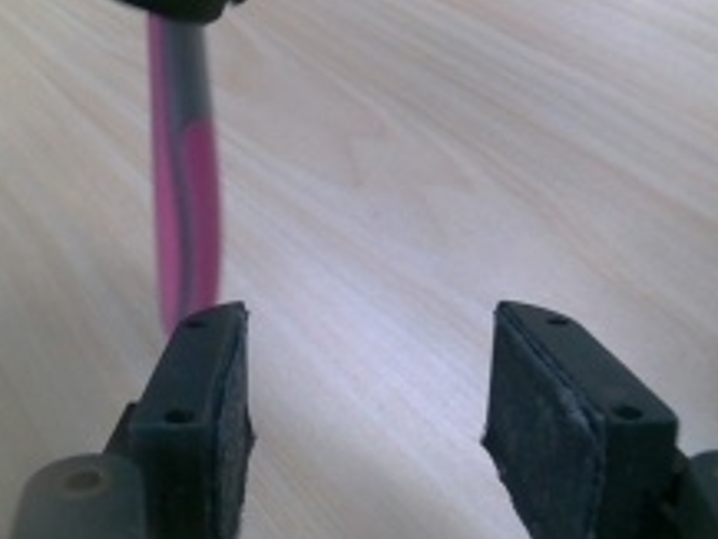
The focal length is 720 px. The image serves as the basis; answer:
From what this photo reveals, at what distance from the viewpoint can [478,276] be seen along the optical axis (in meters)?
0.213

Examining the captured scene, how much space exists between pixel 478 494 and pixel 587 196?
9.6cm

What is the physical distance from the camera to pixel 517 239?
217 millimetres

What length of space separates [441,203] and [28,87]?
214 mm

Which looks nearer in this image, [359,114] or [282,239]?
[282,239]

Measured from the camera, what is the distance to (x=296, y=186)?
0.250 metres

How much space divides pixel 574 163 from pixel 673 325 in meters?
0.062

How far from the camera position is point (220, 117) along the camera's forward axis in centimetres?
28.2

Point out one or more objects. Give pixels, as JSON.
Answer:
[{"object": "toothbrush", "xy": [186, 183]}]

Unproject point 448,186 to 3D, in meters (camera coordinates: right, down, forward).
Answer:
(0.028, -0.026, 0.234)

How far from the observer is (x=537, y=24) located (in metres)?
0.268

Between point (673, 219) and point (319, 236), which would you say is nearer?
point (673, 219)

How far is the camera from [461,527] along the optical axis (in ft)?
0.568

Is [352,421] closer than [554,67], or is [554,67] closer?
[352,421]

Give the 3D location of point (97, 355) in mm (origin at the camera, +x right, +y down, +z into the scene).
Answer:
(-85, 28, 228)

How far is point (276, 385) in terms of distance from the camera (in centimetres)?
20.7

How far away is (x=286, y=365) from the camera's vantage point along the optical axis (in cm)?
21.0

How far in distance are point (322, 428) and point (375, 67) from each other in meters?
0.145
